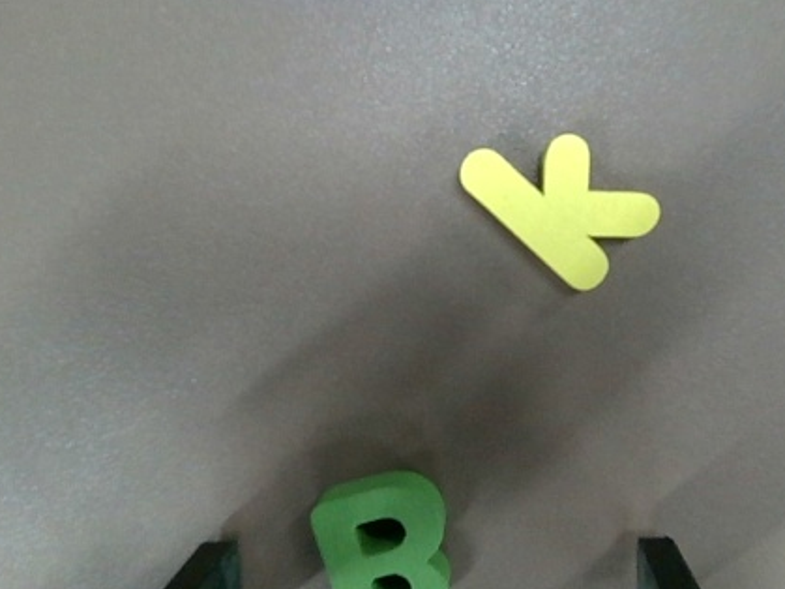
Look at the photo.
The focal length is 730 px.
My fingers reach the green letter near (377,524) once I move 11 mm to the left, 15 mm up and 17 mm back.
